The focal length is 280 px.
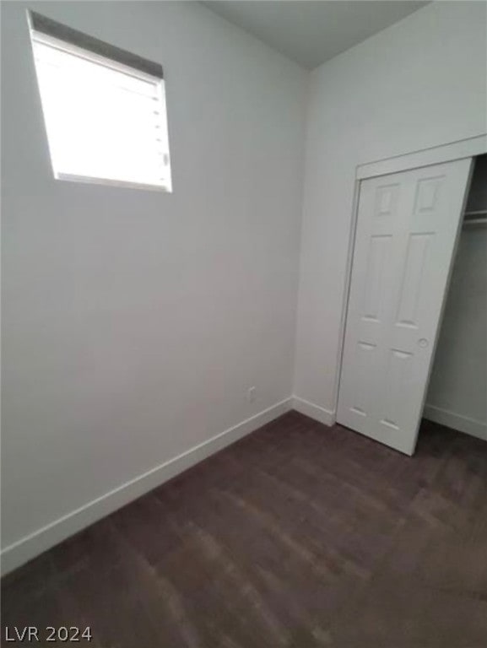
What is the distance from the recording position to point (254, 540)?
149cm

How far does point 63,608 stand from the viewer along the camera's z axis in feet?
3.96

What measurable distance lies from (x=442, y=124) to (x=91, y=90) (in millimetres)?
1915

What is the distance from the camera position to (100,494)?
161 centimetres

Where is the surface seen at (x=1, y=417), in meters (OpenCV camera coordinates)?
(-1.09, 0.42, 1.25)

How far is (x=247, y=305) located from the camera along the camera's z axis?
214 cm

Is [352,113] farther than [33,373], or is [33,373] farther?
[352,113]

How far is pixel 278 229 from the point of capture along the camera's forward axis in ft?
7.27

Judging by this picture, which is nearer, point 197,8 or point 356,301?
point 197,8

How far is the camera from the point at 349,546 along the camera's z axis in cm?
146

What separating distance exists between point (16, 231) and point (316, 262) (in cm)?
198

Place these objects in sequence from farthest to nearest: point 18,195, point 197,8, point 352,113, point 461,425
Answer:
1. point 461,425
2. point 352,113
3. point 197,8
4. point 18,195

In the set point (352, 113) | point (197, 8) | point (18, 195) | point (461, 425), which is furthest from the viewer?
point (461, 425)

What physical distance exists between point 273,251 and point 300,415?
1570mm

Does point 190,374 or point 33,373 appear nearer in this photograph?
point 33,373

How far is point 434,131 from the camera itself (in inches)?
65.2

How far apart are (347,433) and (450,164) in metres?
2.06

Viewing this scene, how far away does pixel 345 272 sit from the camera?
2191 millimetres

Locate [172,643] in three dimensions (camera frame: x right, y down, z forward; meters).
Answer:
(-0.28, 1.26, 1.09)

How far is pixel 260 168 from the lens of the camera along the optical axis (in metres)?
1.99

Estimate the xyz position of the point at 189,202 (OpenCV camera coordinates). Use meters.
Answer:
(-0.33, -0.73, 1.68)

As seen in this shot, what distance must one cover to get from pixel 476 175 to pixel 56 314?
298 cm

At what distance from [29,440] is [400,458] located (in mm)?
2375
